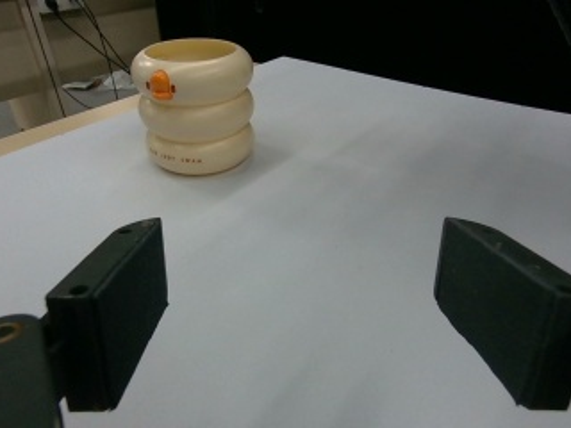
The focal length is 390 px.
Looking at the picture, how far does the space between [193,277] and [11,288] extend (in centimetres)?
11.4

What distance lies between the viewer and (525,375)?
0.076 m

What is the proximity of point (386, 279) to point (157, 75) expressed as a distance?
221mm

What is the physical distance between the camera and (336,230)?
0.292 m

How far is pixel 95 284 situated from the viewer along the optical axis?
66 mm

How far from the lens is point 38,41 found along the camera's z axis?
135.6cm

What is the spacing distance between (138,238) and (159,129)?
0.845 feet

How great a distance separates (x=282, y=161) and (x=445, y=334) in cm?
21.5

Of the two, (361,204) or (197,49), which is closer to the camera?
(361,204)

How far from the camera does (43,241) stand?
0.272m

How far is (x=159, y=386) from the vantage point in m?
0.189

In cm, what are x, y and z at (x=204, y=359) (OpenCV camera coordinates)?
(-4.3, 7.7, 20.2)

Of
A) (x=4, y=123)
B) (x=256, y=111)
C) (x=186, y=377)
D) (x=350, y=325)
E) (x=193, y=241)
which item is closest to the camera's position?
(x=186, y=377)

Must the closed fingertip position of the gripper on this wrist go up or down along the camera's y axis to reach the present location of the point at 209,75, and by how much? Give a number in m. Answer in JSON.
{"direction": "up", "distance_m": 0.114}

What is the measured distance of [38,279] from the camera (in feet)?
0.797

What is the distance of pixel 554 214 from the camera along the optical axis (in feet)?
1.042

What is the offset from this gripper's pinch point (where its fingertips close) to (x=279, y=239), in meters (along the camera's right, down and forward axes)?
(-0.010, 0.011, 0.169)

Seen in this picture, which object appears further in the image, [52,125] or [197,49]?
[52,125]

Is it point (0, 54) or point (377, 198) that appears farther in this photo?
point (0, 54)

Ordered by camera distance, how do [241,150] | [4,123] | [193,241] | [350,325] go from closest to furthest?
1. [350,325]
2. [193,241]
3. [241,150]
4. [4,123]

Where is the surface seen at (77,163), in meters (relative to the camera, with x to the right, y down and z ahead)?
(-0.200, -0.049, 0.364)

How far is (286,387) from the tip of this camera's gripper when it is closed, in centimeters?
11.1

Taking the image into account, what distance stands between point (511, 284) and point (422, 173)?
299 millimetres

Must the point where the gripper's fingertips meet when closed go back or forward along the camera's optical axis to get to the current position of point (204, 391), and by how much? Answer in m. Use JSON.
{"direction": "forward", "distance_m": 0.074}

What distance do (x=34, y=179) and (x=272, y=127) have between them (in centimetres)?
24.2

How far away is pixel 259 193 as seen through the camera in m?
0.331

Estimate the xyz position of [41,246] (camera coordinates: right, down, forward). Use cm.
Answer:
(-17.3, 2.4, 26.8)
